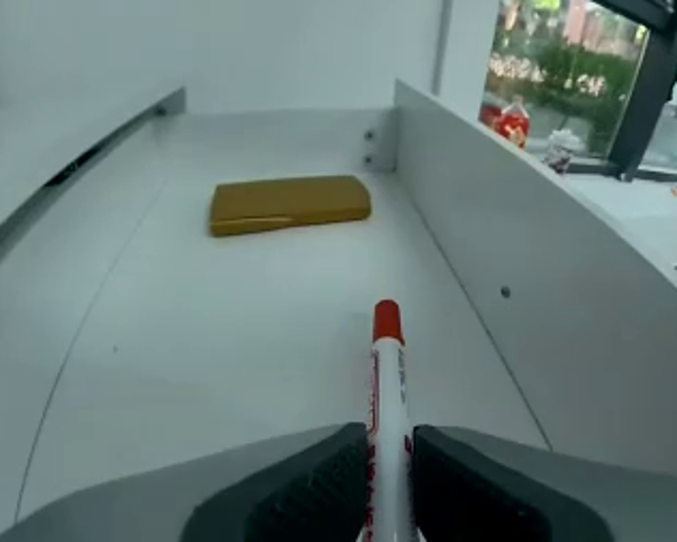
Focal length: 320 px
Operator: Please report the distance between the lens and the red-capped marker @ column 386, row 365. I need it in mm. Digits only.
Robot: 137
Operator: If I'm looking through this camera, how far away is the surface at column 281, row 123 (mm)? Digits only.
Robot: 336
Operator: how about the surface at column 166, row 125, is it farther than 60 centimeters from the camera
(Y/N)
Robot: N
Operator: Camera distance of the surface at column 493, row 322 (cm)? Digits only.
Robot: 18.9
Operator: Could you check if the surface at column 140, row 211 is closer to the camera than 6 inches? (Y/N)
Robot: N
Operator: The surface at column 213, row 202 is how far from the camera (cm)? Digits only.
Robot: 29.0
